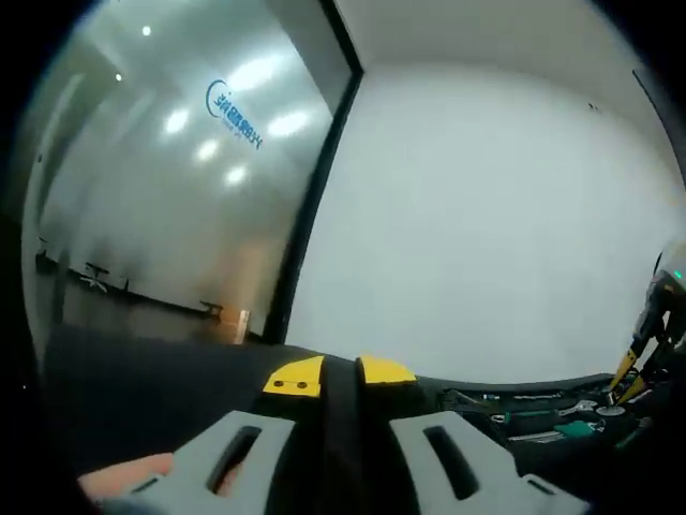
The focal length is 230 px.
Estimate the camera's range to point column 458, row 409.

Around 0.208 m.

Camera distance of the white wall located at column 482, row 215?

Maybe 0.640 m.

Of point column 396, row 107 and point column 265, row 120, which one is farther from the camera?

Point column 396, row 107 sits farther back.

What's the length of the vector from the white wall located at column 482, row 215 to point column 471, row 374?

Best guess: 0.499 m.

